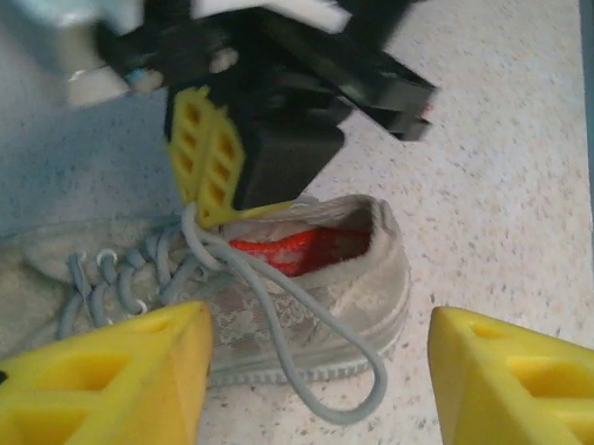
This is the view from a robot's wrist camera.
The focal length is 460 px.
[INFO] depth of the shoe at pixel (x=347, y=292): 20 centimetres
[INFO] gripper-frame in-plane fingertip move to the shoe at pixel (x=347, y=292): right by 1 centimetre, down by 7 centimetres
